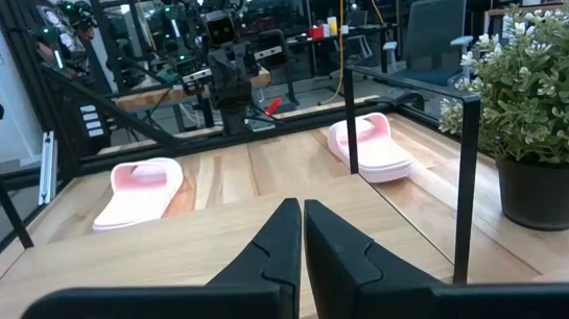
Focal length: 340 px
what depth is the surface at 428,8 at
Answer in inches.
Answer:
106.0 inches.
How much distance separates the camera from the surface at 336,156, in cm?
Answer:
61.2 centimetres.
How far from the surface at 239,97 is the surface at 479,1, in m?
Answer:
3.536 metres.
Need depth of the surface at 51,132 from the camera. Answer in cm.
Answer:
66.7 centimetres.
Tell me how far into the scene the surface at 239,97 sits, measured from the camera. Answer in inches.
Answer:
28.3 inches.
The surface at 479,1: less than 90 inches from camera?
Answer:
No.
